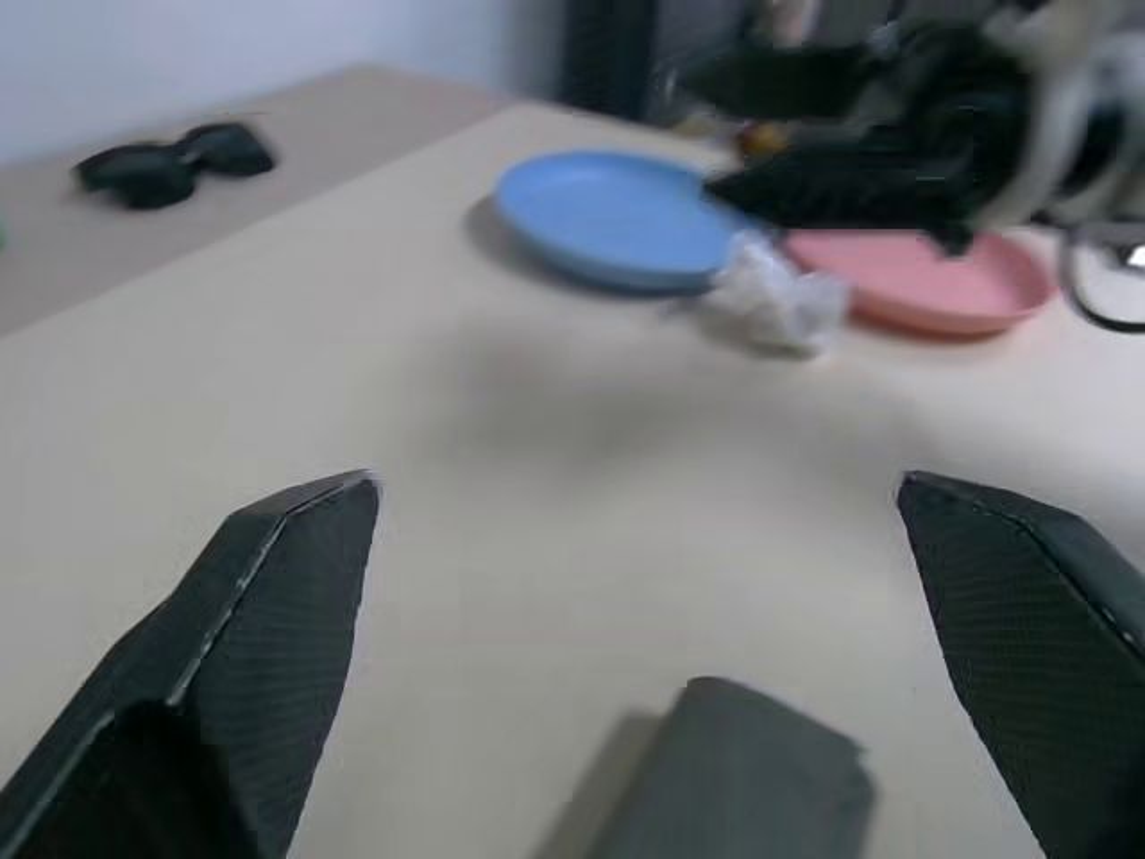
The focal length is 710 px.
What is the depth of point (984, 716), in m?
0.079
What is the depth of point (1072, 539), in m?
0.071
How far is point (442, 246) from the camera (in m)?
0.468
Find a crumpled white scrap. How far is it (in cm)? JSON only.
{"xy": [775, 301], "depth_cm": 39.6}
